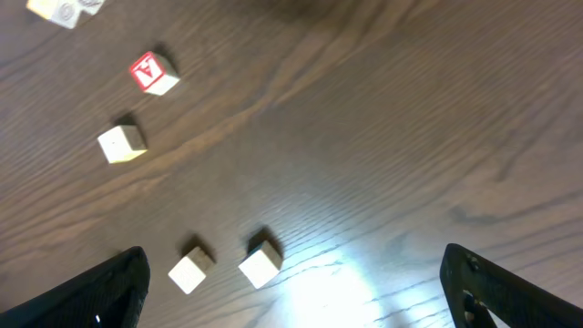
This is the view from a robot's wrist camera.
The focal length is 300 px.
distance from the red-faced cube at (x=153, y=75) to the surface at (x=406, y=171) ... 27.1 centimeters
camera proximity the red-faced cube at (x=153, y=75) vs the surface at (x=177, y=296) ... the red-faced cube at (x=153, y=75)
the surface at (x=406, y=171) range from camera ... 29.5 centimeters
